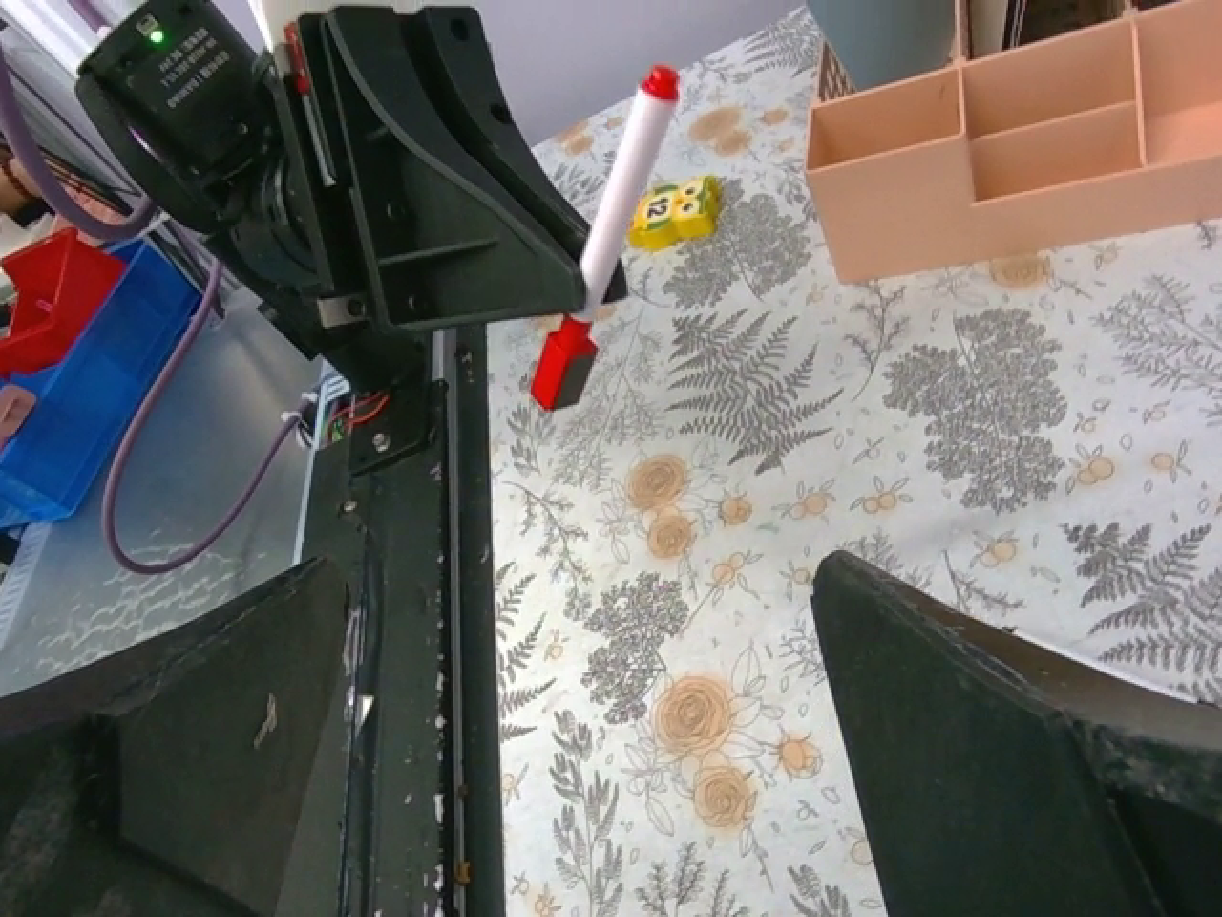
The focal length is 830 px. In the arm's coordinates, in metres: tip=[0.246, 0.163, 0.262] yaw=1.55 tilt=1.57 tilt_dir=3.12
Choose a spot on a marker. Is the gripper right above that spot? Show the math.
Marker: at (568, 348)
Spot straight below the gripper: (869, 889)
Error right in the image ≈ -0.020 m
Error up in the image ≈ 0.102 m
Image right, in the arm's axes = (cos(yaw), sin(yaw)) = (cos(1.55), sin(1.55)) = (0.021, 1.000)
Image up, in the arm's axes = (-sin(yaw), cos(yaw)) = (-1.000, 0.021)
Move = error right * image right + error up * image up = -0.020 * (0.021, 1.000) + 0.102 * (-1.000, 0.021) = (-0.102, -0.018) m
Goal = tip + move = (0.246, 0.163) + (-0.102, -0.018) = (0.144, 0.145) m
Distance to move = sqrt((-0.102)^2 + (-0.018)^2) = 0.104 m
Lined up (within 0.02 m)? 0.104 >= 0.02, so no
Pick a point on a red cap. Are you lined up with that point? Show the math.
Red cap: at (657, 85)
Spot straight below the gripper: (869, 889)
Error right in the image ≈ 0.032 m, ignoring height (the point only appears left of the landing spot because of the viewpoint)
Error up in the image ≈ 0.111 m
Image right, in the arm's axes = (cos(yaw), sin(yaw)) = (cos(1.55), sin(1.55)) = (0.021, 1.000)
Image up, in the arm's axes = (-sin(yaw), cos(yaw)) = (-1.000, 0.021)
Move = error right * image right + error up * image up = 0.032 * (0.021, 1.000) + 0.111 * (-1.000, 0.021) = (-0.110, 0.034) m
Goal = tip + move = (0.246, 0.163) + (-0.110, 0.034) = (0.136, 0.197) m
Distance to move = sqrt((-0.110)^2 + 0.034^2) = 0.115 m
Lined up (within 0.02 m)? 0.115 >= 0.02, so no
